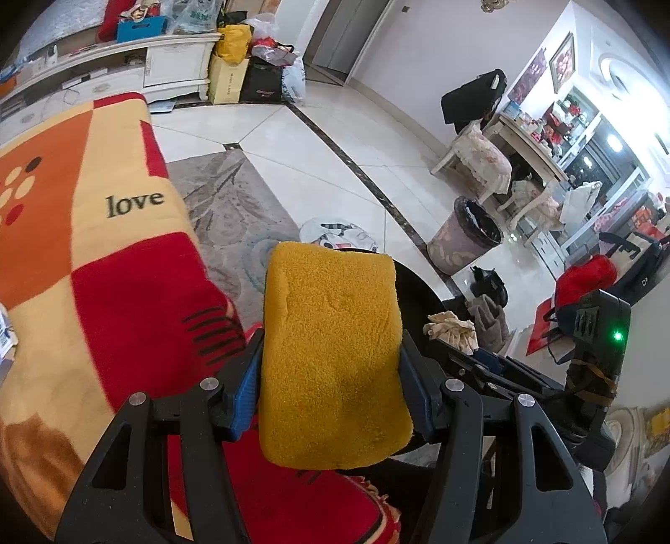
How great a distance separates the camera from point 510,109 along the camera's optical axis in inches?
63.68

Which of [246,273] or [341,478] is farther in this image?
[246,273]

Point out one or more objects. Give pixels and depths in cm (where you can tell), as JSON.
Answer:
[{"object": "yellow sponge", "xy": [331, 356], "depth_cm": 10.0}, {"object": "blanket", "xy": [104, 251]}]

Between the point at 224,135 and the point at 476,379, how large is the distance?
4.572ft

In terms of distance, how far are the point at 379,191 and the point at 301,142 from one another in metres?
0.517

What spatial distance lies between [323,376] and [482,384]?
10.9 cm

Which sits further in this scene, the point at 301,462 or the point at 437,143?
the point at 437,143

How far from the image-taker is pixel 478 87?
1.200 metres

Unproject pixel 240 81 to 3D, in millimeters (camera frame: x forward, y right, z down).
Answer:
(1230, -582, -1224)

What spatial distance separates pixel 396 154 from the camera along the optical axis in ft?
5.662

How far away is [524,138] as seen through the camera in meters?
1.538

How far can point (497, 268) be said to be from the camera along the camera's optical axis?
1.481 metres

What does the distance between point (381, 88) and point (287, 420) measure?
3216 millimetres

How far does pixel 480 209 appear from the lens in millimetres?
1051

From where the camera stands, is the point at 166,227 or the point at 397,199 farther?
the point at 397,199

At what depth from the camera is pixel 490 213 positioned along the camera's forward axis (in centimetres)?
193.6

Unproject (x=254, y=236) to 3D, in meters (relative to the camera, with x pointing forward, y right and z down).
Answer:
(0.829, -0.256, -0.123)

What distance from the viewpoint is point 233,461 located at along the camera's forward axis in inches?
4.25
